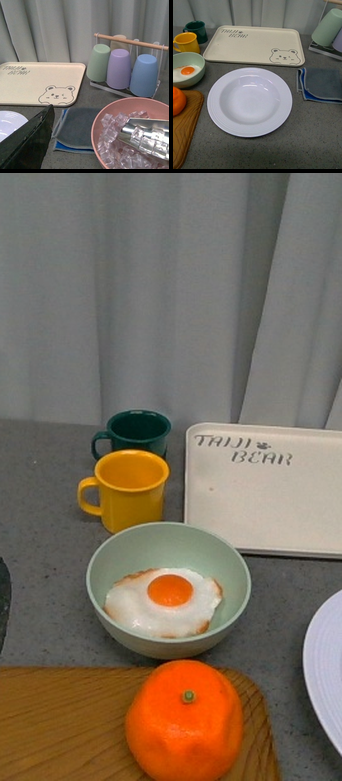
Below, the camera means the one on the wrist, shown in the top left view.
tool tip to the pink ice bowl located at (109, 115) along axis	192 mm
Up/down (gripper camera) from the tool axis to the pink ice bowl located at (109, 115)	Down
